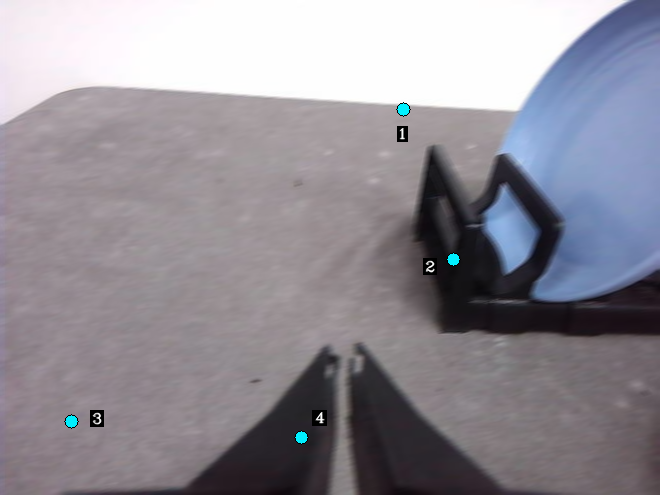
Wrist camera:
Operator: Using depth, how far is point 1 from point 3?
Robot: approx. 58.5 cm
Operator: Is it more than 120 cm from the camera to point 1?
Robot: no
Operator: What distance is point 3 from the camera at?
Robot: approx. 23.2 cm
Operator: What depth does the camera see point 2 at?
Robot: approx. 27.7 cm
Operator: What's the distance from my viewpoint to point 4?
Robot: approx. 7.9 cm
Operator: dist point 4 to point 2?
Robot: approx. 21.2 cm
